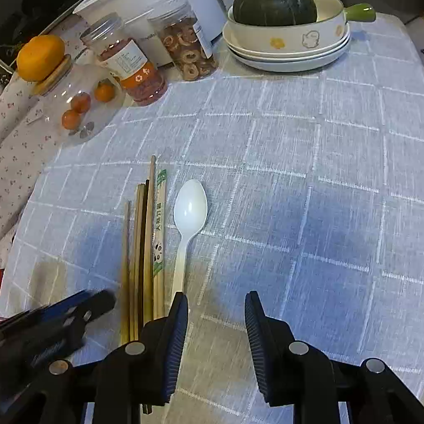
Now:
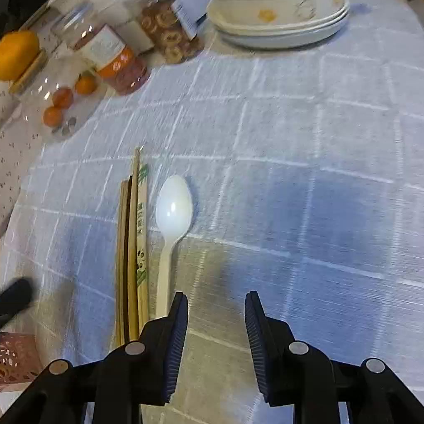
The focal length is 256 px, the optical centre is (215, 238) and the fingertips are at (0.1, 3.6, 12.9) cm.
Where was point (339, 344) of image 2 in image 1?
[332, 326]
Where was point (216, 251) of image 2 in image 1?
[227, 246]
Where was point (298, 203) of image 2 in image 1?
[298, 207]
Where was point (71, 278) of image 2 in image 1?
[87, 269]
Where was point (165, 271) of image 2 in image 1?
[181, 262]
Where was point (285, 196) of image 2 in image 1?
[286, 201]
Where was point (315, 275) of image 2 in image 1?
[311, 267]
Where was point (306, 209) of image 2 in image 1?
[304, 212]
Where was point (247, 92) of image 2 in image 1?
[257, 111]
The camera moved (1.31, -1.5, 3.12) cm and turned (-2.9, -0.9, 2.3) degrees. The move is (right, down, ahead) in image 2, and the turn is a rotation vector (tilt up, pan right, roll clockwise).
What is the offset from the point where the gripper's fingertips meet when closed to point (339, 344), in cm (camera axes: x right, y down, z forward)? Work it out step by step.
Same point in image 1: (332, 326)
Lens distortion: too large to triangulate
Estimated depth ≈ 14.7 cm
Right of the camera ≈ 8.3 cm
Down from the camera ≈ 7.1 cm
From the fingertips = (right, down, depth) - fingertips = (8.3, 7.1, 14.7) - (0.1, 3.6, 12.9) = (8.2, 3.5, 1.8) cm
If I closed now, would that point be between the fingertips? no
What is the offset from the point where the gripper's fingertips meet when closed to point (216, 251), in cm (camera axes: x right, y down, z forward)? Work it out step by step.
Same point in image 1: (227, 246)
Lens distortion: small
Corrected for the turn = (227, 246) rotated by (2.9, 0.9, -2.3) degrees = (231, 232)
Shift in y = 232 - 251 = -19 px
Pixels from centre = 232 - 238 = -6 px
Depth = (focal length * move down - pixels from centre * move ahead) / shift = (256 * (-1.5) - (-6) * 3.12) / (-19) = (-384 - (-18.72)) / (-19) = -365.28 / (-19) = 19.2 cm
Right of the camera = (x - centre x) * depth / focal length = (216 - 215) * 19.2 / 256 = 0.1 cm
Down from the camera = (y - centre y) * depth / focal length = (251 - 238) * 19.2 / 256 = 1.0 cm
From the fingertips = (right, down, depth) - fingertips = (0.1, 1.0, 19.2) - (0.1, 3.6, 12.9) = (0.0, -2.6, 6.3) cm
If I closed now, would that point be between the fingertips? no
